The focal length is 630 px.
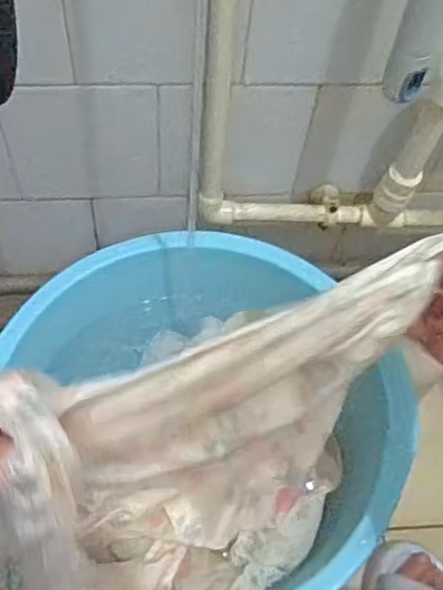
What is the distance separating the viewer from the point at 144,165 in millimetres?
665

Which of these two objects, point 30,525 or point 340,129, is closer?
point 30,525

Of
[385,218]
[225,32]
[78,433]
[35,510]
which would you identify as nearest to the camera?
[35,510]

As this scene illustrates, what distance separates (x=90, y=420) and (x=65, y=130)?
31.7cm

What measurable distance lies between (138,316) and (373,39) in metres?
0.326

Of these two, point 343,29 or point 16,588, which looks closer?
point 16,588

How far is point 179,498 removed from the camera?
0.521m

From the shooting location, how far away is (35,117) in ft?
1.978

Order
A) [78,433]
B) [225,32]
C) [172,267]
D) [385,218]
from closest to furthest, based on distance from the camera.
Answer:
[78,433] < [225,32] < [172,267] < [385,218]

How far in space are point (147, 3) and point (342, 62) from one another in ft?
0.599

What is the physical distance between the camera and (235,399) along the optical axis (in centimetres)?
42.7

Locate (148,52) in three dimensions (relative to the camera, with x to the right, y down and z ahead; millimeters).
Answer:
(-63, -207, 554)

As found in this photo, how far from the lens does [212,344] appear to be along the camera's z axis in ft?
1.310

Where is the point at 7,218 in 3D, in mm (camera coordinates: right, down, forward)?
(-248, -88, 731)

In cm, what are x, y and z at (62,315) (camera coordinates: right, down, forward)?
(-14.8, 1.9, 58.1)

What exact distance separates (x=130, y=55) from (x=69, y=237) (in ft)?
0.846

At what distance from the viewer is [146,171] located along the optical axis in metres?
0.675

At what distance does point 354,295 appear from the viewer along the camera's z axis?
38.4 centimetres

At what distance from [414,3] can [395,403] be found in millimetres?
294

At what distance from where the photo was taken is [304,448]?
46.1 centimetres

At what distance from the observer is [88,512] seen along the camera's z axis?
1.609 feet

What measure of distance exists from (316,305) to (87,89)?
1.056 ft

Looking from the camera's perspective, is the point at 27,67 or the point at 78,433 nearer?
the point at 78,433
